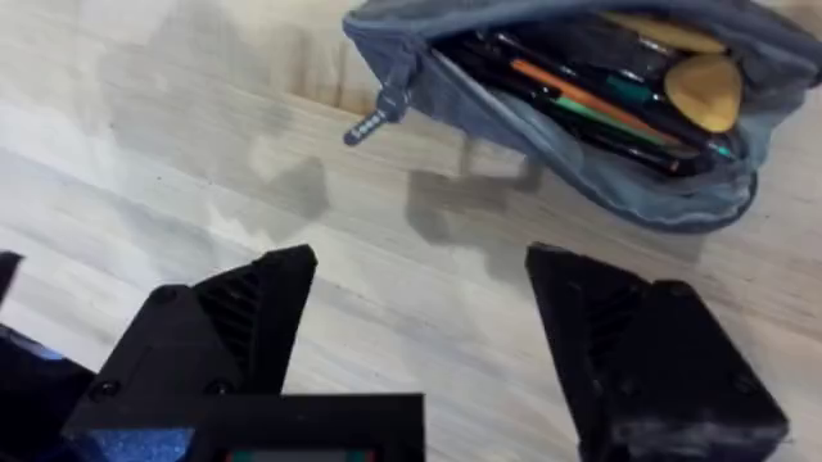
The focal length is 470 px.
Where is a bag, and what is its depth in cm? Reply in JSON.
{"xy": [514, 128], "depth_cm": 21.3}
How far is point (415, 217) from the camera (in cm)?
34.5
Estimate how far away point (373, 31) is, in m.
0.233
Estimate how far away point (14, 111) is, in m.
0.454
